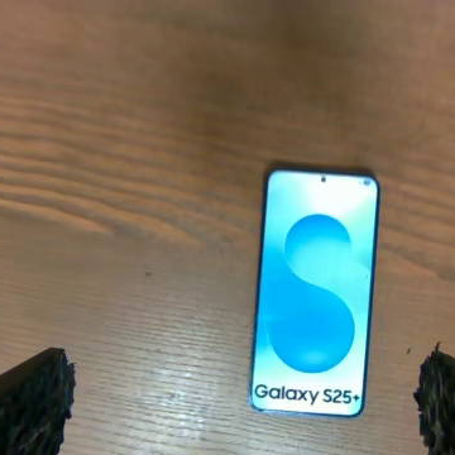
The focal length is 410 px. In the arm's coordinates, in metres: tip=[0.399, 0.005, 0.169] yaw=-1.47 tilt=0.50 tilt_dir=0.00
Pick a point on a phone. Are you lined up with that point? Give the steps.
Phone: pixel (320, 204)
Going straight down, the gripper lands at: (232, 290)
Error right in the image ≈ 0.057 m
Error up in the image ≈ 0.058 m
Image right, in the arm's axes = (cos(yaw), sin(yaw)) = (cos(-1.47), sin(-1.47)) = (0.101, -0.995)
Image up, in the arm's axes = (-sin(yaw), cos(yaw)) = (0.995, 0.101)
Move = error right × image right + error up × image up = 0.057 × (0.101, -0.995) + 0.058 × (0.995, 0.101) = (0.063, -0.051) m
Goal = tip + move = (0.399, 0.005) + (0.063, -0.051) = (0.462, -0.046) m
Length of the move = √(0.063² + (-0.051)²) = 0.081 m
Lined up (within 0.02 m)? 0.081 ≥ 0.02, so no
